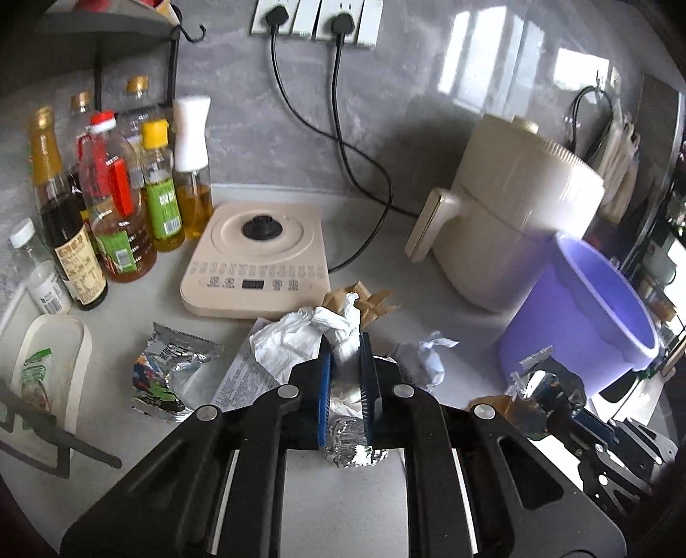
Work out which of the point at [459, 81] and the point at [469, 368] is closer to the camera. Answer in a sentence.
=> Between the point at [459, 81] and the point at [469, 368], the lens is nearest to the point at [469, 368].
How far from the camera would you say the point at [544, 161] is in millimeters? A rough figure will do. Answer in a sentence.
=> The point at [544, 161] is at a depth of 207 mm.
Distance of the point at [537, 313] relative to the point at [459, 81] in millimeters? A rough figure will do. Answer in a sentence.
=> The segment joining the point at [459, 81] and the point at [537, 313] has a length of 372 mm.
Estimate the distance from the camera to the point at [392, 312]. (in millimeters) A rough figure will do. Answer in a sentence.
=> The scene depth at the point at [392, 312] is 320 mm.
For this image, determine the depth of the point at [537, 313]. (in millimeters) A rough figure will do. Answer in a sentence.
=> The point at [537, 313] is at a depth of 223 mm.
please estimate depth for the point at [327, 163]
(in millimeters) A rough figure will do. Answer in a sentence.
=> The point at [327, 163] appears at a camera distance of 401 mm.
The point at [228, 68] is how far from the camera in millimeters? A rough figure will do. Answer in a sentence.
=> The point at [228, 68] is at a depth of 266 mm.
